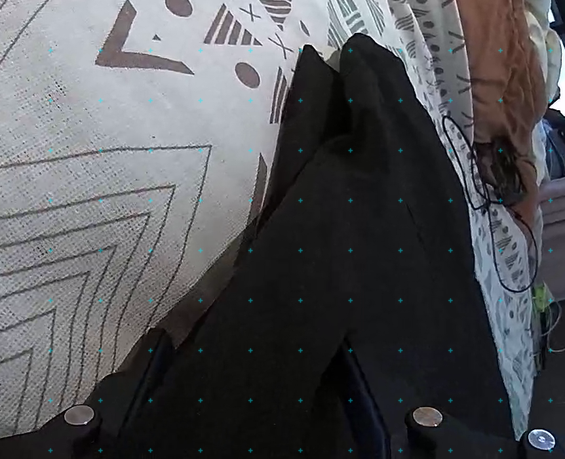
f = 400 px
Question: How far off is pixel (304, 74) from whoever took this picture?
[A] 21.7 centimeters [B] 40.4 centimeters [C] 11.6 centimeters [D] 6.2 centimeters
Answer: A

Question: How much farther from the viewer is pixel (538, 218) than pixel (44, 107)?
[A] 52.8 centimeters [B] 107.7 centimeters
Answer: B

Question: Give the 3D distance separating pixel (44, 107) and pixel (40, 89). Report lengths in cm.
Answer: 0.6 centimeters

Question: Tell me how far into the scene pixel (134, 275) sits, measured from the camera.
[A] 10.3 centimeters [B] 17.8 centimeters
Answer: A

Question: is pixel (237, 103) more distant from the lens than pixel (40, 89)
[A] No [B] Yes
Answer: B

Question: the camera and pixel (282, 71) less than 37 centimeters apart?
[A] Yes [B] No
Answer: A

